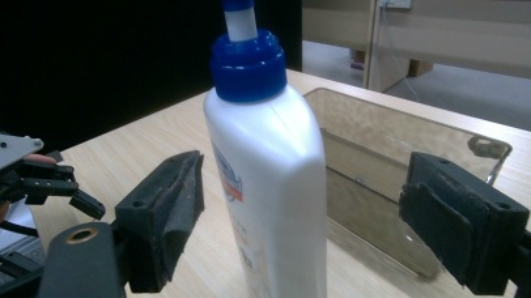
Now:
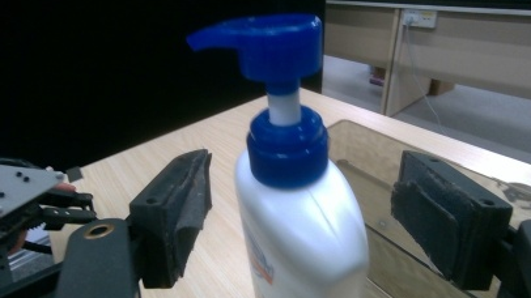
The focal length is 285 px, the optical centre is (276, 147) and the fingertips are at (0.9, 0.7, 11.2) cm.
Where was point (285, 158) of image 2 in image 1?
[244, 70]
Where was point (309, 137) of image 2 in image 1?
[264, 49]
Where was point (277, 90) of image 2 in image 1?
[232, 6]
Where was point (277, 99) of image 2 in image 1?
[234, 16]
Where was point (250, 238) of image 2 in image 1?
[221, 161]
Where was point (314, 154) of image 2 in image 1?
[270, 67]
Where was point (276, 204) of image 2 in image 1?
[239, 116]
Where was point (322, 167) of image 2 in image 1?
[280, 84]
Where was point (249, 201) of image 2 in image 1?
[217, 124]
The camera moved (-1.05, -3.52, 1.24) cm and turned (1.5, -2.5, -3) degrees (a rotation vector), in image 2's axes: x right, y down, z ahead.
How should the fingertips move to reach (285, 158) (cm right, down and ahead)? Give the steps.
Same point in image 1: (244, 70)
Lens distortion: small
With the camera's turn undone = (244, 70) rotated by (-1.5, 2.5, 3) degrees = (261, 77)
Disparity in y = 77 - 158 = -81 px
Pixels from centre = 77 - 147 = -70 px
Depth = (focal length * move down - pixels from centre * move ahead) / disparity = (285 * (-3.52) - (-70) * 1.24) / (-81) = (-1003.2 - (-86.8)) / (-81) = -916.4 / (-81) = 11.3 cm
Right of the camera = (x - centre x) * depth / focal length = (285 - 276) * 11.3 / 285 = 0.4 cm
Down from the camera = (y - centre y) * depth / focal length = (158 - 147) * 11.3 / 285 = 0.4 cm
From the fingertips = (right, down, depth) - fingertips = (0.4, 0.4, 11.3) - (0.9, 0.7, 11.2) = (-0.5, -0.3, 0.1) cm
Would closing now pinch that exact spot? yes
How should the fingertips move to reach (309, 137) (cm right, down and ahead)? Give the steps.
Same point in image 1: (264, 49)
Lens distortion: small
With the camera's turn undone = (264, 49) rotated by (-1.5, 2.5, 3) degrees = (281, 57)
Disparity in y = 57 - 137 = -80 px
Pixels from centre = 57 - 147 = -90 px
Depth = (focal length * move down - pixels from centre * move ahead) / disparity = (285 * (-3.52) - (-90) * 1.24) / (-80) = (-1003.2 - (-111.6)) / (-80) = -891.6 / (-80) = 11.1 cm
Right of the camera = (x - centre x) * depth / focal length = (309 - 276) * 11.1 / 285 = 1.3 cm
Down from the camera = (y - centre y) * depth / focal length = (137 - 147) * 11.1 / 285 = -0.4 cm
From the fingertips = (right, down, depth) - fingertips = (1.3, -0.4, 11.1) - (0.9, 0.7, 11.2) = (0.4, -1.1, -0.1) cm
Would closing now pinch that exact spot? maybe
